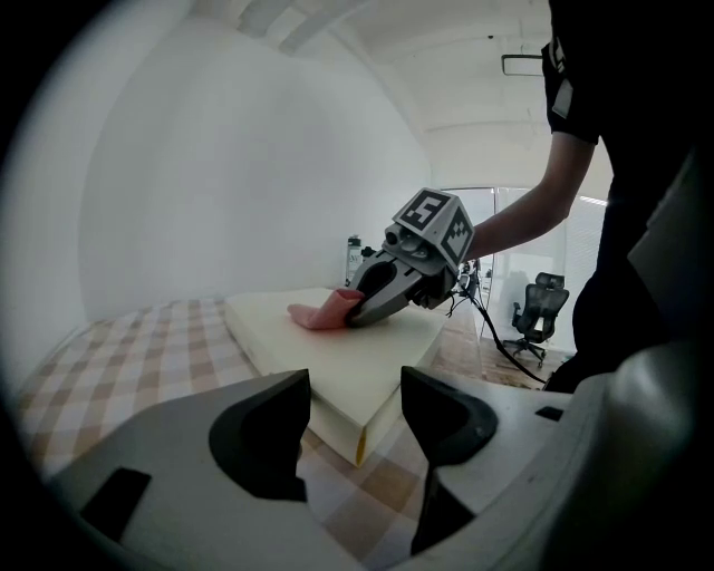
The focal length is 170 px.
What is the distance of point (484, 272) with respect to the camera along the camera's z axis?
244.8cm

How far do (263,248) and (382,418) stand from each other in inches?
24.04

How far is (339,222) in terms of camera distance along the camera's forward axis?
82.2cm

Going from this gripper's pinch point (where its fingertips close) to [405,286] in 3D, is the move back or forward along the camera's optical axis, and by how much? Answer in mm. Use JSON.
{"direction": "forward", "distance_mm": 77}

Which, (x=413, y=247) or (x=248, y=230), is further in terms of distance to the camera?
(x=248, y=230)

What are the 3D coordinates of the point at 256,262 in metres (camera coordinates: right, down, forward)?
(-0.350, -0.077, 0.532)

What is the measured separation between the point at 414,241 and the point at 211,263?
21.93 inches

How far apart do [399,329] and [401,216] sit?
0.146m

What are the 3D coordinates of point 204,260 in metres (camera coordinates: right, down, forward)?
(-0.453, -0.073, 0.398)

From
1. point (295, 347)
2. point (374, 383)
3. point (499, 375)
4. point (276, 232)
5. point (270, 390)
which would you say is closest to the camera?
point (270, 390)

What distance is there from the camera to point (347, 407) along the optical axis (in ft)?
0.284

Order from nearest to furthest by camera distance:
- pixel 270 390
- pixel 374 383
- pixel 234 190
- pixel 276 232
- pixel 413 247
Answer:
1. pixel 270 390
2. pixel 374 383
3. pixel 413 247
4. pixel 234 190
5. pixel 276 232

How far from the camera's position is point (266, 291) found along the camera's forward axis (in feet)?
1.885

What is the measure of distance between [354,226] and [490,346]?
266.6 centimetres

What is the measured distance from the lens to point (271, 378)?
3.19 inches

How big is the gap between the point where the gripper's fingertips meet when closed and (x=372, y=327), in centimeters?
10.2

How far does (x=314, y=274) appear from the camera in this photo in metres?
0.742

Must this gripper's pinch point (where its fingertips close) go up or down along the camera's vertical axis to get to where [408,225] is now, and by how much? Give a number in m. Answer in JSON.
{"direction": "up", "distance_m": 0.125}

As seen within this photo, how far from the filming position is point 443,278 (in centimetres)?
18.4

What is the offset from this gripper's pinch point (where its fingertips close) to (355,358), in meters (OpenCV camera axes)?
(-0.009, 0.012, 0.032)

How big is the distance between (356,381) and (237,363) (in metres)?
0.186

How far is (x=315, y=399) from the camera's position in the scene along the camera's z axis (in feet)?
0.365

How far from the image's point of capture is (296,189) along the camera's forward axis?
1.968 ft

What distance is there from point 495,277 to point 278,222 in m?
3.075

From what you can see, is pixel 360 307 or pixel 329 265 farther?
pixel 329 265

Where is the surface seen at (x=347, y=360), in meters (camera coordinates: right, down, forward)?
(-0.008, 0.066, 0.139)

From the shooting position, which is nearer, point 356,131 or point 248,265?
point 248,265
